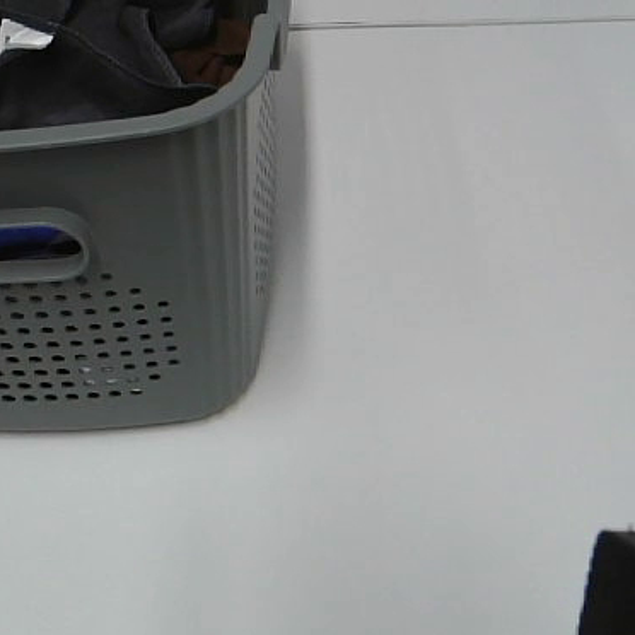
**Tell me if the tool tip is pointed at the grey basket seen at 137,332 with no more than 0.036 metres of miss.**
no

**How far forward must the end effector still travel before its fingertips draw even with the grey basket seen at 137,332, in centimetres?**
Still 25.1 centimetres.

